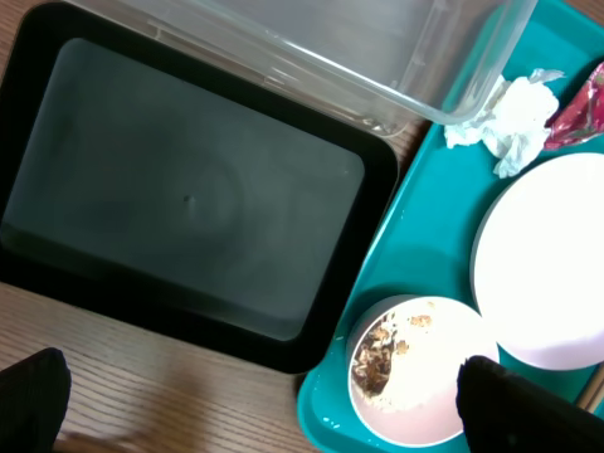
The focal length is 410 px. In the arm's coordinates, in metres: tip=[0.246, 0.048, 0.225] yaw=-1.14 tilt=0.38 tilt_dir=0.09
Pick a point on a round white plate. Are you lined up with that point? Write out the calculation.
Round white plate: pixel (570, 257)
Going straight down, the gripper lands at: (225, 241)
Error right in the image ≈ 0.302 m
Error up in the image ≈ -0.016 m
Image right, in the arm's axes = (cos(yaw), sin(yaw)) = (cos(-1.14), sin(-1.14)) = (0.418, -0.909)
Image up, in the arm's axes = (-sin(yaw), cos(yaw)) = (0.909, 0.418)
Move = error right × image right + error up × image up = 0.302 × (0.418, -0.909) + (-0.016) × (0.909, 0.418) = (0.112, -0.281) m
Target = tip + move = (0.246, 0.048) + (0.112, -0.281) = (0.358, -0.233) m
Length of the move = √(0.112² + (-0.281)²) = 0.302 m
Lined up (within 0.02 m)? 0.302 ≥ 0.02, so no
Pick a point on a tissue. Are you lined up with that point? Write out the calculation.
Tissue: pixel (508, 125)
Going straight down, the gripper lands at: (225, 241)
Error right in the image ≈ 0.215 m
Error up in the image ≈ 0.093 m
Image right, in the arm's axes = (cos(yaw), sin(yaw)) = (cos(-1.14), sin(-1.14)) = (0.418, -0.909)
Image up, in the arm's axes = (-sin(yaw), cos(yaw)) = (0.909, 0.418)
Move = error right × image right + error up × image up = 0.215 × (0.418, -0.909) + 0.093 × (0.909, 0.418) = (0.174, -0.157) m
Target = tip + move = (0.246, 0.048) + (0.174, -0.157) = (0.420, -0.109) m
Length of the move = √(0.174² + (-0.157)²) = 0.234 m
Lined up (within 0.02 m)? 0.234 ≥ 0.02, so no
